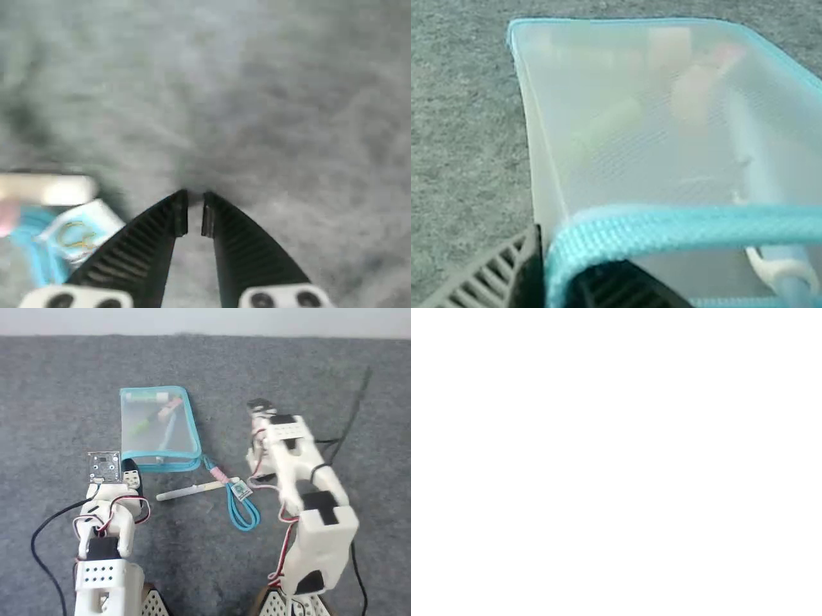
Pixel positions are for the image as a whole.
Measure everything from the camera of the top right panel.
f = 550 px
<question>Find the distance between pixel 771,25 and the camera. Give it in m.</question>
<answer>0.316</answer>
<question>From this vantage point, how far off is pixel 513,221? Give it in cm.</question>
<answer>23.3</answer>
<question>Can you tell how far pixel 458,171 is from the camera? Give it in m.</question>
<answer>0.252</answer>
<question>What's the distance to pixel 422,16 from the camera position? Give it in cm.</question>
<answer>33.0</answer>
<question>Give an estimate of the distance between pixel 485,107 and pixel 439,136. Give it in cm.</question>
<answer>2.7</answer>
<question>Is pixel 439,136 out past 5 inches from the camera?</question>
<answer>yes</answer>
